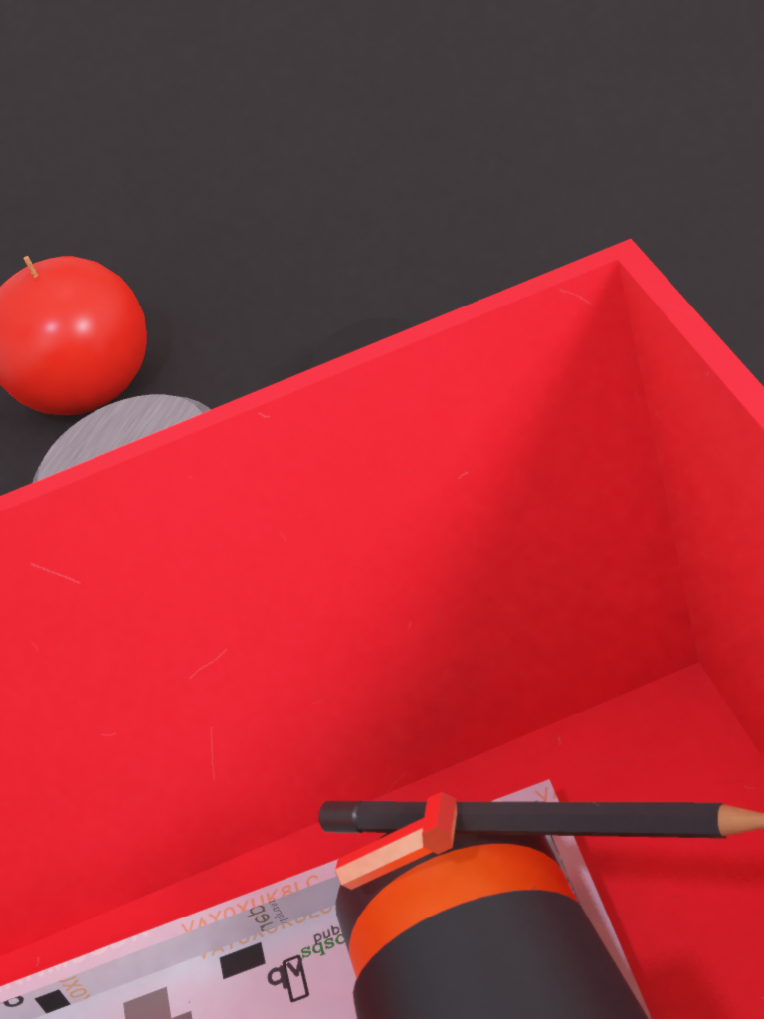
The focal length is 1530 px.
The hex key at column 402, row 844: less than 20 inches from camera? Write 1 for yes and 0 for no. 1
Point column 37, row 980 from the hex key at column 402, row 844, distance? approximately 6.1 inches
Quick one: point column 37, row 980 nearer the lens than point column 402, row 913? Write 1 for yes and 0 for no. 0
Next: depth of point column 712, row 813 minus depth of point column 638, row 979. approximately -3.0 inches
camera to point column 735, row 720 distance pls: approximately 19.7 inches
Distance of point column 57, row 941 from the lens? approximately 20.1 inches
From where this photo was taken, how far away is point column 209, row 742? approximately 18.9 inches
